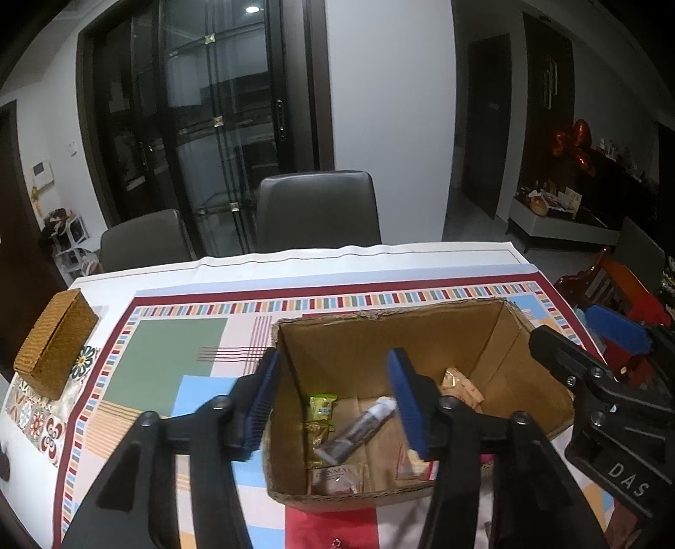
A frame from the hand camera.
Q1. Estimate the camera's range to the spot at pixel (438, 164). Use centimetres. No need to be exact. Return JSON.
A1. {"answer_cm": 113}

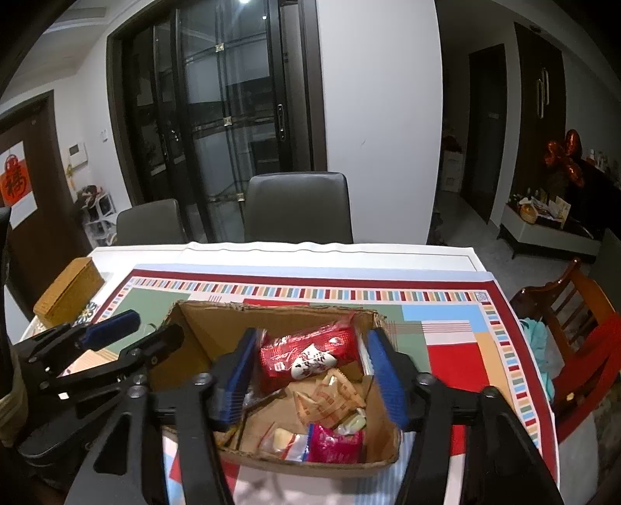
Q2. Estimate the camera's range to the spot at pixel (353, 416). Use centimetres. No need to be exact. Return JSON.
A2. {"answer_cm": 25}

